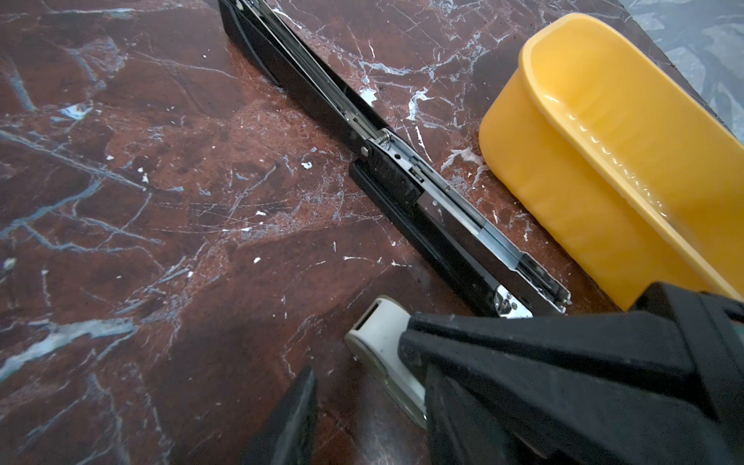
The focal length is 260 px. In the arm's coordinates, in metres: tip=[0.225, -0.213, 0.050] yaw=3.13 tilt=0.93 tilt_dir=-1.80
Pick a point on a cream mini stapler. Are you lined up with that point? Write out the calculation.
Cream mini stapler: at (378, 334)
Spot straight below the gripper: (344, 376)
Offset right in the picture ≈ 0.009 m
Offset up in the picture ≈ 0.016 m
Picture right, in the arm's axes = (cos(yaw), sin(yaw)) = (cos(3.13), sin(3.13)) = (-1.000, 0.012)
Picture up, in the arm's axes = (-sin(yaw), cos(yaw)) = (-0.012, -1.000)
Move = offset right × picture right + offset up × picture up = 0.009 × (-1.000, 0.012) + 0.016 × (-0.012, -1.000) = (-0.009, -0.016) m
Target = tip + move = (0.225, -0.213) + (-0.009, -0.016) = (0.216, -0.229) m
Length of the move = √((-0.009)² + (-0.016)²) = 0.018 m
Lined up (within 0.02 m)? 0.018 < 0.02, so yes
